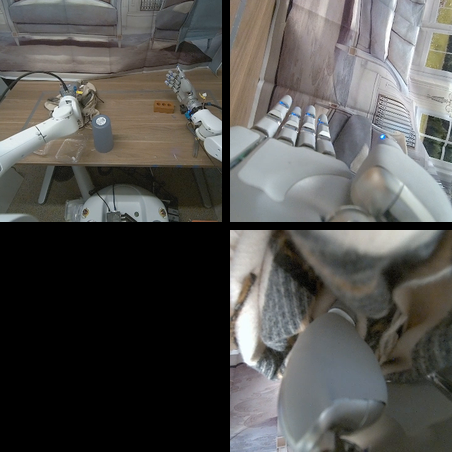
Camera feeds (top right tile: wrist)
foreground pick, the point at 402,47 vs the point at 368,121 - The point at 368,121.
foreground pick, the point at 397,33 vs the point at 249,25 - The point at 249,25.
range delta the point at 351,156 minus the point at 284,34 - 6.8 cm.
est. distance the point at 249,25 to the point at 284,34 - 13.1 cm.
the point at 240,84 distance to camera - 31.6 cm.
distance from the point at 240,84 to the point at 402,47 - 65.0 cm.
